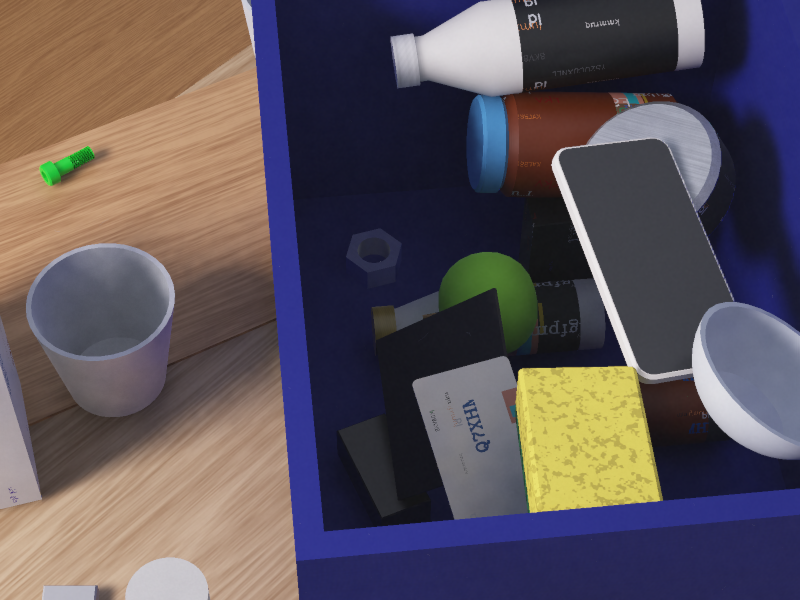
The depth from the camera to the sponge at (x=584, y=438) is 80 cm.
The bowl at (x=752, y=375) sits 85 cm from the camera.
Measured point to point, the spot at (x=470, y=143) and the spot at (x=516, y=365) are 14 cm apart.
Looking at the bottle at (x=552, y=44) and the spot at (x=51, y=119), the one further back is the spot at (x=51, y=119).
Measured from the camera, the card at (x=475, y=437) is 88 cm away.
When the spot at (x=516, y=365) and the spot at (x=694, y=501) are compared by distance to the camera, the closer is the spot at (x=694, y=501).
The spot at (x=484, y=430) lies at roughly 88 cm from the camera.
